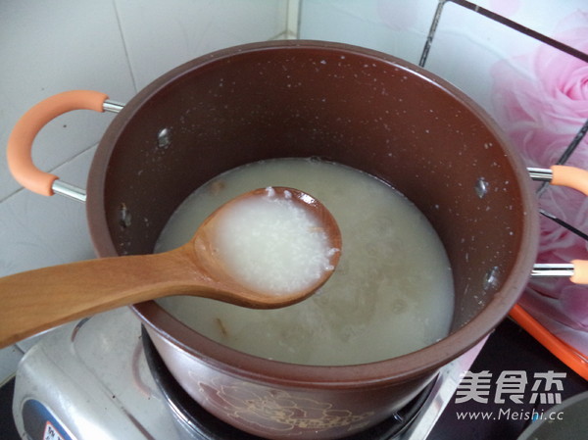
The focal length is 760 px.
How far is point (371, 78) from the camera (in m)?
0.530
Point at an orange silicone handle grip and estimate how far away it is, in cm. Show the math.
Position in the image: (35, 126)
Edge pixels: (15, 178), (75, 90)
Size in pixels = sqrt((75 - 15)**2 + (178 - 90)**2) = 107 px
True size ~ 6.6 cm
Distance = focal length * true size / size in pixels = 760 * 6.6 / 107 = 46.9 cm
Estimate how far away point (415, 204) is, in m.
0.599
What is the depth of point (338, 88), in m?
0.549
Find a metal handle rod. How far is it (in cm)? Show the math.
Position in the image: (553, 269)
Edge pixels: (531, 270), (573, 269)
Size in pixels = sqrt((573 - 531)**2 + (270 - 269)**2) = 42 px
True size ~ 2.5 cm
Distance = focal length * true size / size in pixels = 760 * 2.5 / 42 = 45.2 cm
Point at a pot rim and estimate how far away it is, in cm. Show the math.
Position in the image: (294, 369)
Edge pixels: (90, 201), (517, 295)
Size in pixels = sqrt((517 - 90)**2 + (295 - 201)**2) = 437 px
True size ~ 22.2 cm
Distance = focal length * true size / size in pixels = 760 * 22.2 / 437 = 38.6 cm
